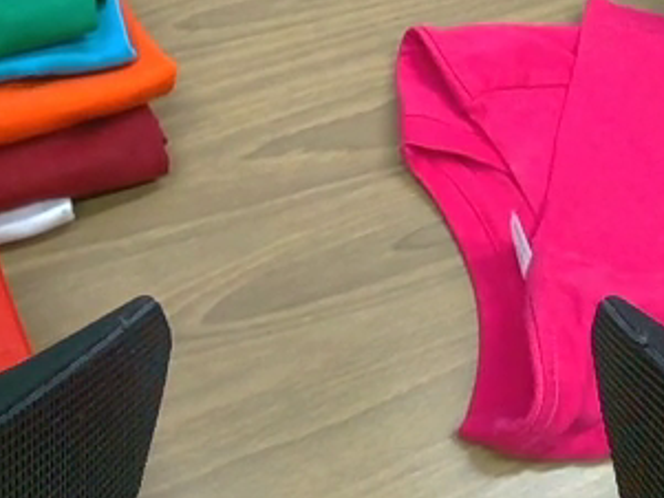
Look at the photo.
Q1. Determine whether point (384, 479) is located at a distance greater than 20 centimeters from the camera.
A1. Yes.

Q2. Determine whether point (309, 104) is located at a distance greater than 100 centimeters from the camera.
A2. No.

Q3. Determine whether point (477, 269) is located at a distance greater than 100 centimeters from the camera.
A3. No.

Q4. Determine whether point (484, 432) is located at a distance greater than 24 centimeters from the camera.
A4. Yes.

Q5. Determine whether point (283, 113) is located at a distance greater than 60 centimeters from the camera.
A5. No.

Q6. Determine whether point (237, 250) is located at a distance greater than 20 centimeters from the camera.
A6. Yes.

